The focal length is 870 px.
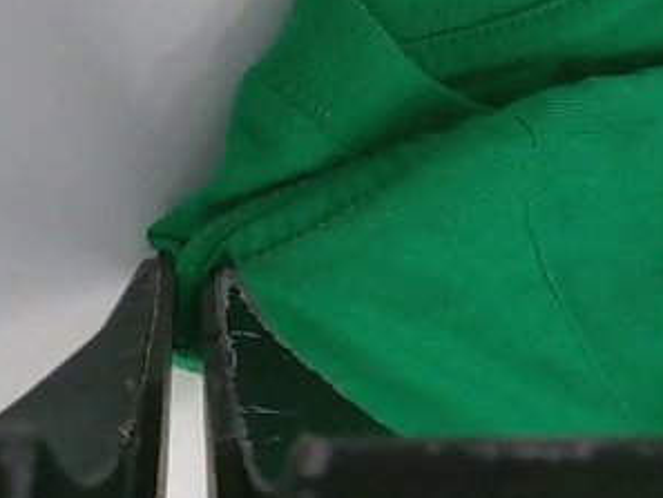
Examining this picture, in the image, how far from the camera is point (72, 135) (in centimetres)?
13.8

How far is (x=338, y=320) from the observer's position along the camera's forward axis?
0.563 ft

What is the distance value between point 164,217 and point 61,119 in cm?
2.5

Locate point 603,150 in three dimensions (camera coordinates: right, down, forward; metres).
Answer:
(0.054, -0.020, 0.184)

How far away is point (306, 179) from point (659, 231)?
93 mm

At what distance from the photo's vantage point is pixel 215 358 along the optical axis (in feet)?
0.34

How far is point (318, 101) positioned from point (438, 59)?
0.03m

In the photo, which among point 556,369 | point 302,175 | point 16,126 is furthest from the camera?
point 556,369

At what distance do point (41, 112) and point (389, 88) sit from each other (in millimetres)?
59

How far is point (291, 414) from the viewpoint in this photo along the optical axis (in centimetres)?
8.6

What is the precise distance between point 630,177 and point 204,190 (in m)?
0.10

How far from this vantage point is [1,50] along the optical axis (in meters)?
0.13

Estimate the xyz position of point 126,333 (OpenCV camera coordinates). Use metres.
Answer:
(-0.026, 0.011, 0.108)

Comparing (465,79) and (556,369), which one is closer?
(465,79)

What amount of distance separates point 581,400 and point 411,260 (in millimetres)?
71

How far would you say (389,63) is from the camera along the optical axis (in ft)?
0.49

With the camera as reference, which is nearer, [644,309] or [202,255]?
[202,255]

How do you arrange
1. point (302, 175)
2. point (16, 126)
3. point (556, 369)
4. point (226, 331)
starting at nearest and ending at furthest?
point (226, 331) < point (16, 126) < point (302, 175) < point (556, 369)

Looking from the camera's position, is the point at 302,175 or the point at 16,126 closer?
the point at 16,126

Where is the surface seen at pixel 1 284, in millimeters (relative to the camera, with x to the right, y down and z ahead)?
(-56, 6, 142)

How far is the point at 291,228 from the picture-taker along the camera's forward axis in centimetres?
15.7

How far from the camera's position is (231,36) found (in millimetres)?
144

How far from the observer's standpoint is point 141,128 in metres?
0.14
